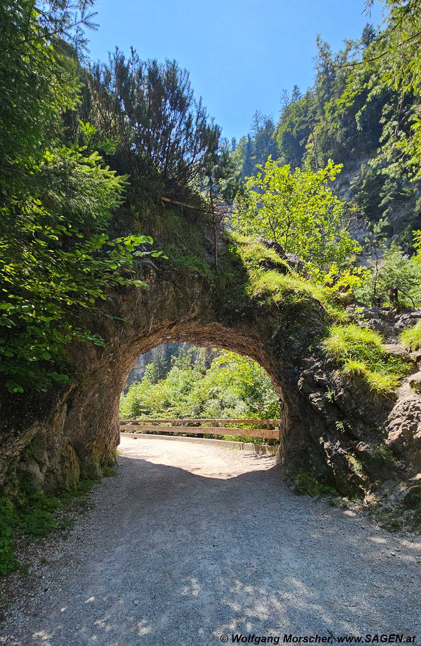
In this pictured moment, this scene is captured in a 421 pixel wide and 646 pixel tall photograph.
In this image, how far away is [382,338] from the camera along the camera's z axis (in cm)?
639

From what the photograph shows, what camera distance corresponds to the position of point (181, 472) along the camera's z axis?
27.2 feet

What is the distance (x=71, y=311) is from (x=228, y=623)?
5.45 m

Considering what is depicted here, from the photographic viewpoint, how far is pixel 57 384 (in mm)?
5277

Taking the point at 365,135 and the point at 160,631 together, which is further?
the point at 365,135

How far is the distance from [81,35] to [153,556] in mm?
6747

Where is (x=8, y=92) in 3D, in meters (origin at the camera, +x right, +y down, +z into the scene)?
(-2.07, -2.36, 2.85)

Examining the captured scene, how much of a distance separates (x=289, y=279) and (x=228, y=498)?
5.64 meters

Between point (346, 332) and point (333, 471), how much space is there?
2956mm

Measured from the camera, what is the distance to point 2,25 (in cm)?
257

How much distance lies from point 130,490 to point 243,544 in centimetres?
362

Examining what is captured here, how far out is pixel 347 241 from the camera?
1400 centimetres

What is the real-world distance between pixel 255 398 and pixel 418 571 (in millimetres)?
9454

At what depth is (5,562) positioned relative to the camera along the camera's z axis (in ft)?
11.5

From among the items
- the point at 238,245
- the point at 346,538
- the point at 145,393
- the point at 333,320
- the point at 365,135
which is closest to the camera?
the point at 346,538

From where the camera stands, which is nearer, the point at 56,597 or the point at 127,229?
the point at 56,597

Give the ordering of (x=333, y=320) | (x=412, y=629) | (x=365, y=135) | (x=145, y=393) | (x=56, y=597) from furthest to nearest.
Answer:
(x=365, y=135)
(x=145, y=393)
(x=333, y=320)
(x=56, y=597)
(x=412, y=629)

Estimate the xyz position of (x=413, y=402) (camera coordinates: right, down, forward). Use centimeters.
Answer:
(357, 140, 490)

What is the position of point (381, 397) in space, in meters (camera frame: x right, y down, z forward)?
(3.22, 1.40, 5.26)

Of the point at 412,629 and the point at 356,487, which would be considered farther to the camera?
the point at 356,487

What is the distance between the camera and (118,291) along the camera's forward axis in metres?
6.70

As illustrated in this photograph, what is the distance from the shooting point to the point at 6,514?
408 centimetres

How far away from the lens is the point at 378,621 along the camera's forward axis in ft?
9.08
